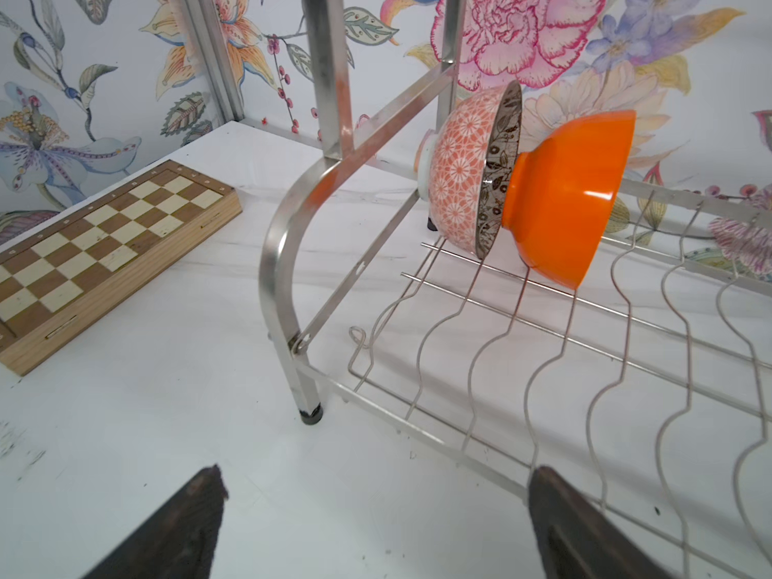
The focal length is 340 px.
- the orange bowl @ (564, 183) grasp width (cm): 6.7
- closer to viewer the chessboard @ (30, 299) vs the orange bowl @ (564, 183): orange bowl
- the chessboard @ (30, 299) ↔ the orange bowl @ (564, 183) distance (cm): 41.1
